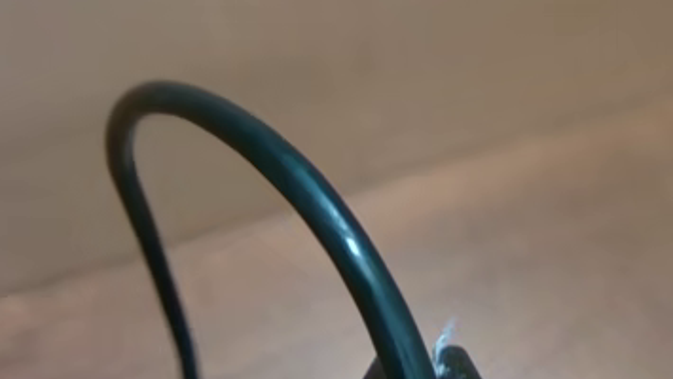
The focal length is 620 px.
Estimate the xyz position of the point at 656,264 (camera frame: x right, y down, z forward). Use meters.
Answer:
(0.365, 0.087, 0.662)

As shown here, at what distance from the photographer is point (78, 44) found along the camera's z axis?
1.621ft

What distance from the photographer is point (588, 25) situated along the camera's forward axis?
2.209ft

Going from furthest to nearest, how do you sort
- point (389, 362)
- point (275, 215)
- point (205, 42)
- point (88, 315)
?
1. point (275, 215)
2. point (88, 315)
3. point (205, 42)
4. point (389, 362)

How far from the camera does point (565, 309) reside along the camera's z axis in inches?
25.02

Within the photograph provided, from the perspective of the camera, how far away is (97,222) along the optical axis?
64.9 centimetres

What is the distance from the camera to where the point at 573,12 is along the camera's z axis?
648 mm

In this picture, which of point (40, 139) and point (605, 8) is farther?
point (605, 8)

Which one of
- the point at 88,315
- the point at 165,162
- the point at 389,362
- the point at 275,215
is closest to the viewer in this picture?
the point at 389,362

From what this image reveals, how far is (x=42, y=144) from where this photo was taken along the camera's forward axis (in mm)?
555

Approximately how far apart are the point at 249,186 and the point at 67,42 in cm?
24.5

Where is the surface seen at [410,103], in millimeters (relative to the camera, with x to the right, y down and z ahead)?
(82, -95, 669)

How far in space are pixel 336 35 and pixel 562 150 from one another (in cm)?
36.8

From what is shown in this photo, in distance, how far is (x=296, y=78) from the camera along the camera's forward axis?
59.0 cm

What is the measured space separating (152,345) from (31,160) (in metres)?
0.207

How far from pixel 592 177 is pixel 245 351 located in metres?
0.457

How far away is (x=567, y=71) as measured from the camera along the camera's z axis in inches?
28.50

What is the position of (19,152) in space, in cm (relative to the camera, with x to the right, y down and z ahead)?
(-25.9, -3.2, 55.5)

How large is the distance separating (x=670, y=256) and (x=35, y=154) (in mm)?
653

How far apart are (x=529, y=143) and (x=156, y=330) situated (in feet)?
1.603

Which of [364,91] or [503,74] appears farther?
[503,74]

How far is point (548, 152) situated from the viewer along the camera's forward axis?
2.519 ft

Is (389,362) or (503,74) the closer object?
(389,362)
